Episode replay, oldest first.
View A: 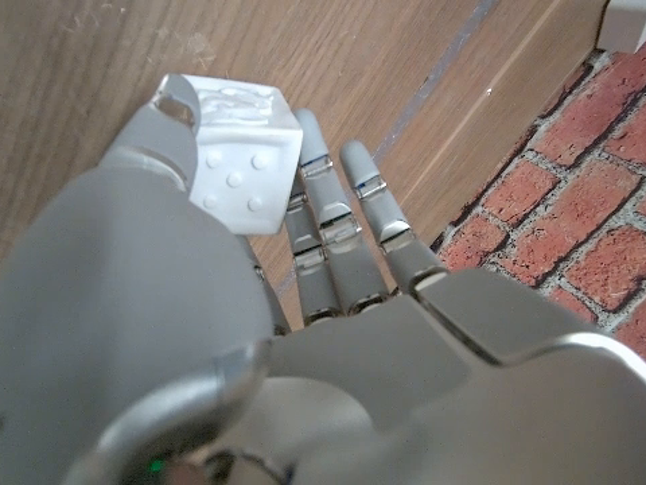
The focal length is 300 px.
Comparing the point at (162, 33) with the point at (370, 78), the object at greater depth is the point at (370, 78).
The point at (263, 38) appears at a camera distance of 18 cm.
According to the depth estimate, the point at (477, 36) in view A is 30 cm from the camera.
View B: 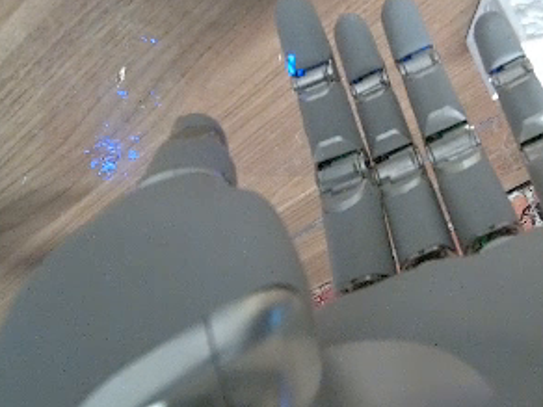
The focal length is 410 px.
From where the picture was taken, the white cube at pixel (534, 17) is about 21 cm away.
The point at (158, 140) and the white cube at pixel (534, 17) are 27 cm apart.
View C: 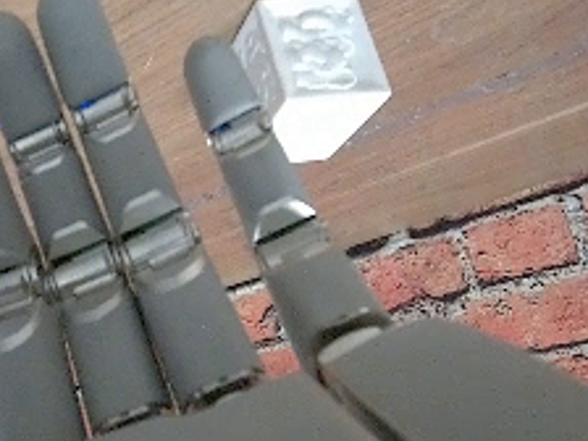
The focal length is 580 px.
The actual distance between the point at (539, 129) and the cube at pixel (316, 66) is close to 33 cm.
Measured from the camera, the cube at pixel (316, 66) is 29 cm away.
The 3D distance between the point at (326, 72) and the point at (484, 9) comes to 12 cm.
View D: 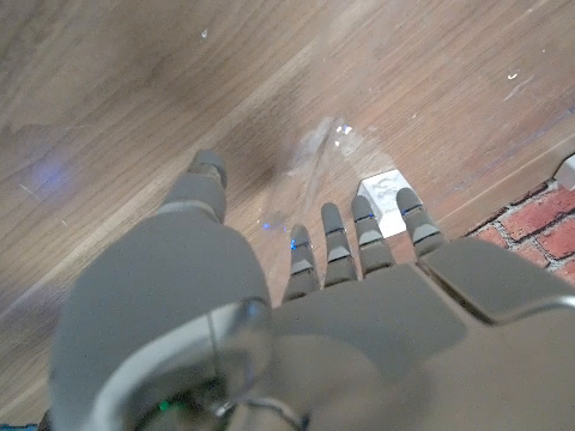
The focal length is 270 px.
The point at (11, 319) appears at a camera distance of 27 cm.
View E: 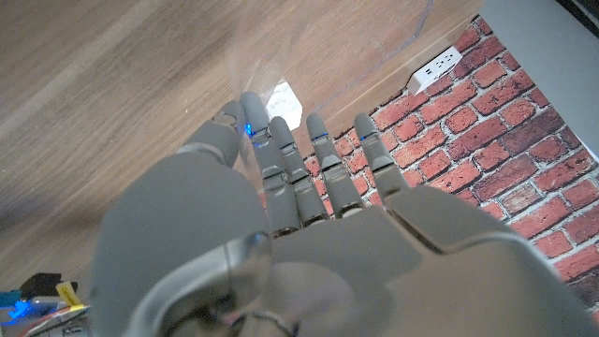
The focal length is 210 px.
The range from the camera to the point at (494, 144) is 66 cm.
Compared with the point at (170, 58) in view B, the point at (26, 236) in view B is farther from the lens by 16 cm.
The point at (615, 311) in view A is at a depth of 41 cm.
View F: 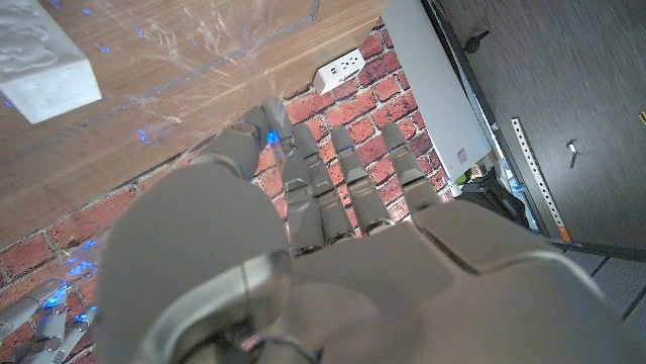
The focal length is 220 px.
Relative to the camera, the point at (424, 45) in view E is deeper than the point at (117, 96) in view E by 31 cm.
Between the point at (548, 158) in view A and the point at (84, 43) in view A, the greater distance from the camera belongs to the point at (548, 158) in view A.
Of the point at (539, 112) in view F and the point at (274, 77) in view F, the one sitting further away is the point at (539, 112) in view F.
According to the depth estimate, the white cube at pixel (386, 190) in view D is 31 cm from the camera.
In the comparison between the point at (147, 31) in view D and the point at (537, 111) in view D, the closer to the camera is the point at (147, 31) in view D.
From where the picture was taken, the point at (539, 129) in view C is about 58 cm away.
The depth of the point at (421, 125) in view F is 78 cm.
